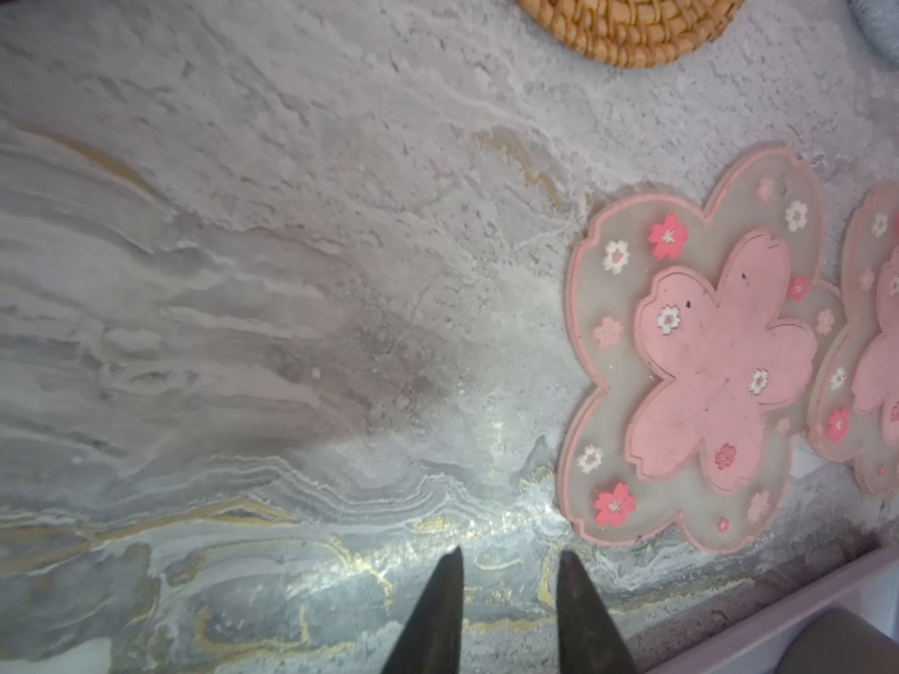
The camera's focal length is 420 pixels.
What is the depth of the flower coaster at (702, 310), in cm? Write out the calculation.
Real size: about 13.1 cm
Edges: (694, 544), (709, 199)
Apparent size = sqrt((709 - 694)^2 + (544 - 199)^2) = 345 px
Distance from the camera = focal length * real size / apparent size = 420 * 13.1 / 345 = 15.9 cm
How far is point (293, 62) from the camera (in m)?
0.10
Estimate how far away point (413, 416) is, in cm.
12.1
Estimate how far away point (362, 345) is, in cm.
11.2
